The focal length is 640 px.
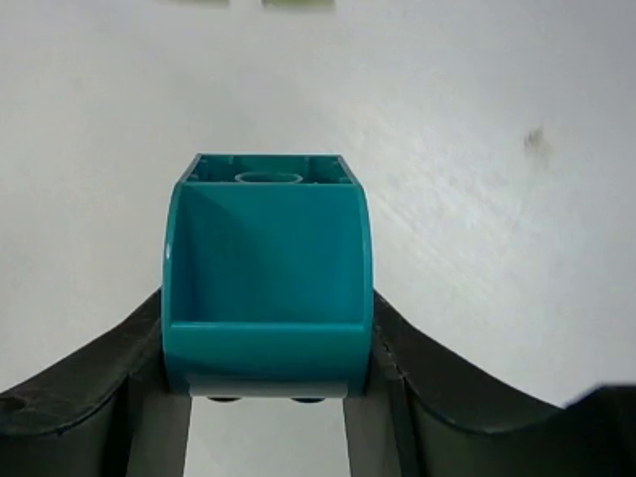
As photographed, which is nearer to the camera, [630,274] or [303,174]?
[303,174]

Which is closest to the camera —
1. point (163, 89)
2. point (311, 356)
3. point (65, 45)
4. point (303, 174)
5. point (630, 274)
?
point (311, 356)

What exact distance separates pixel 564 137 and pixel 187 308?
0.285m

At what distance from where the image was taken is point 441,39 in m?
0.368

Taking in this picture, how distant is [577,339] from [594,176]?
8.2 centimetres

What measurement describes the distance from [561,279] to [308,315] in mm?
246

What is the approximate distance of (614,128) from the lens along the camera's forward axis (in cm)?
33.3

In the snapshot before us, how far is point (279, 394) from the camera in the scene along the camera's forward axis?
0.353ft

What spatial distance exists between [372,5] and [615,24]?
0.135m

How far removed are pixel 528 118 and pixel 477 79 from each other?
3.6 centimetres

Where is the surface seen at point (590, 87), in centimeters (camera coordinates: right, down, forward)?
(14.3, -8.0, 34.1)

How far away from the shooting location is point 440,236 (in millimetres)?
338

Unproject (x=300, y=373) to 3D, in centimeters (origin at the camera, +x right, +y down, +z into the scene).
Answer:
(-0.3, 2.1, 10.3)

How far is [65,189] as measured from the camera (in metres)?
0.401

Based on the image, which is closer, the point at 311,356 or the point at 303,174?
the point at 311,356

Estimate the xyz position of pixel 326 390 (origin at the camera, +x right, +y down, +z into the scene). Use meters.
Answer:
(0.001, 0.025, 0.107)

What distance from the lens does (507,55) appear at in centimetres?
35.7

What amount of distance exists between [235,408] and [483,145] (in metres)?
0.192

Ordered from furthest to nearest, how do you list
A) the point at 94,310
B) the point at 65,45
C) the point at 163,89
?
the point at 65,45 → the point at 163,89 → the point at 94,310

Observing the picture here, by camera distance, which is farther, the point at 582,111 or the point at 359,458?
the point at 582,111

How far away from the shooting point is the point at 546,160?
0.336 m

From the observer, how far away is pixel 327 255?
0.349ft

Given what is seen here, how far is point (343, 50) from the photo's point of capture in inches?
15.00
